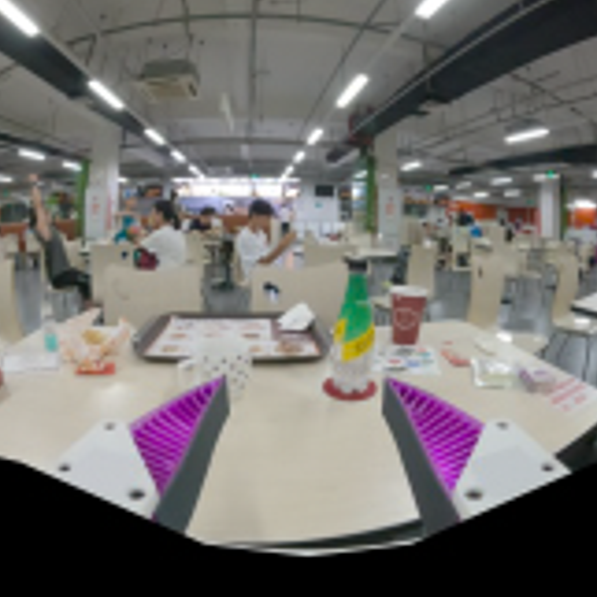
Find the green bottle and give the pixel.
=> (354, 324)
